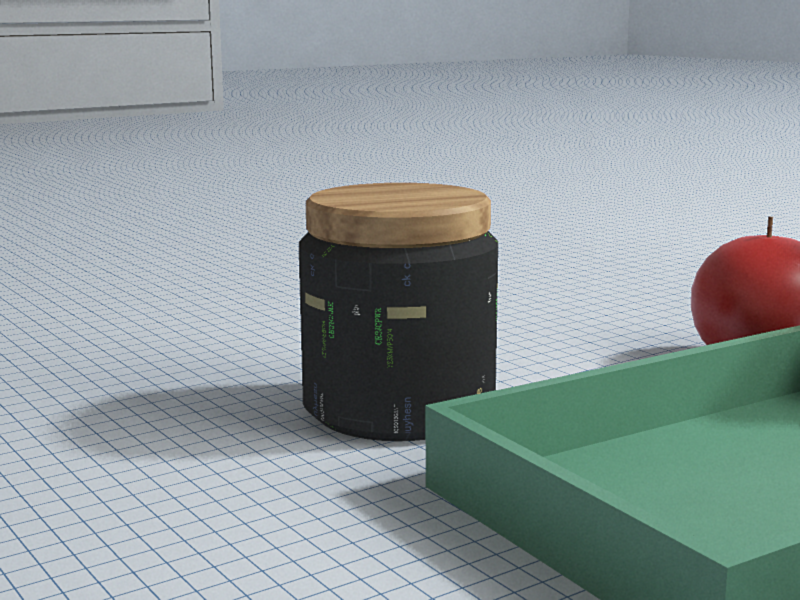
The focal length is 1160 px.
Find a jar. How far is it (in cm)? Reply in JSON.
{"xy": [395, 304], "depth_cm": 46.4}
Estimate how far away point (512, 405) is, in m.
0.446
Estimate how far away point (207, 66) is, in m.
1.912
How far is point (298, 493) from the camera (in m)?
0.435
